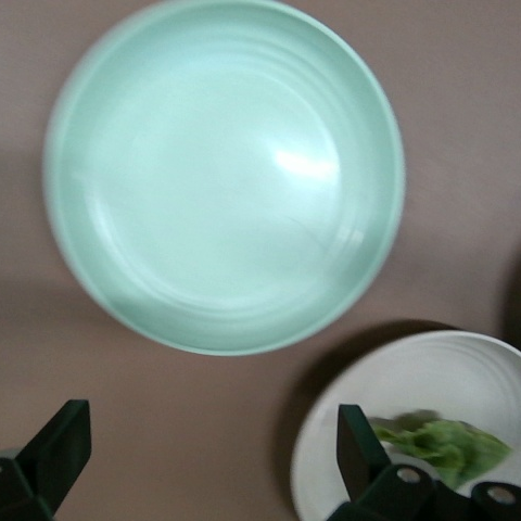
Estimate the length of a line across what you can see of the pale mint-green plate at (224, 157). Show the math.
Real size: about 19.9 cm
Edge pixels: (46, 177), (403, 177)
Size in pixels = 403 - 46 = 357 px
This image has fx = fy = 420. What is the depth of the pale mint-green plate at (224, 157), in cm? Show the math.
Depth = focal length * real size / size in pixels = 420 * 19.9 / 357 = 23.4 cm
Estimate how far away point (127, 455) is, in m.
0.292
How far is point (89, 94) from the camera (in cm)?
22.0
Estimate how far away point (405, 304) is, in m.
0.290
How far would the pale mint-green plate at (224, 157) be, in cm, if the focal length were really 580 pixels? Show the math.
Depth = focal length * real size / size in pixels = 580 * 19.9 / 357 = 32.3 cm
